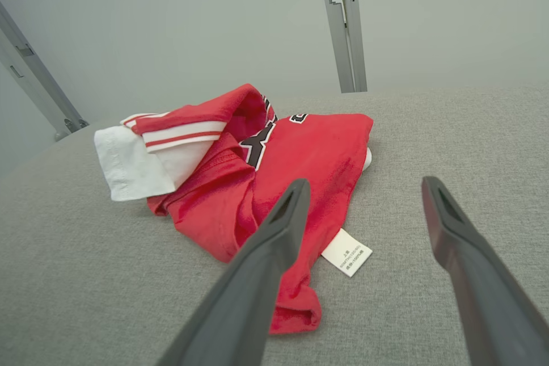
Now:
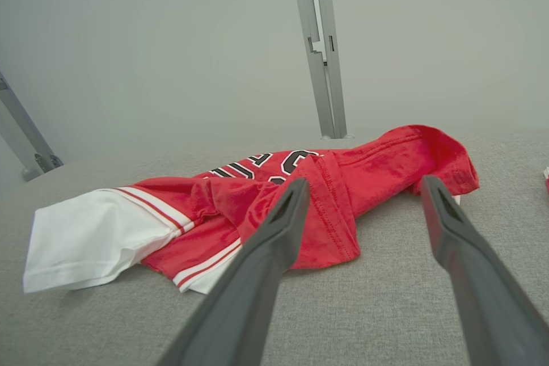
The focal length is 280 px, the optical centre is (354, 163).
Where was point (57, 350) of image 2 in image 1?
[99, 280]
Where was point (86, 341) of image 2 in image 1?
[127, 272]
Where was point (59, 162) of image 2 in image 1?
[86, 125]
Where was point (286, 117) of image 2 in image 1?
[304, 75]
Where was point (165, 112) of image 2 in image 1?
[185, 73]
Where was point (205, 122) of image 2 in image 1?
[224, 83]
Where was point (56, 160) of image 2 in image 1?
[84, 124]
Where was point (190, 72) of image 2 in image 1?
[207, 29]
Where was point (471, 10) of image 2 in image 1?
out of view
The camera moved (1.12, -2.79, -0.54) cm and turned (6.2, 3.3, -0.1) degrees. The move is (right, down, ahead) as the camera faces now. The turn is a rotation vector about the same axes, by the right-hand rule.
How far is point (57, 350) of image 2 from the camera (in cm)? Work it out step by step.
In image 1: (99, 280)
Lens distortion: too large to triangulate
Depth ≈ 20.3 cm
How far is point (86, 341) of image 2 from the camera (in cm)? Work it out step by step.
In image 1: (127, 272)
Lens distortion: too large to triangulate
Depth ≈ 20.8 cm
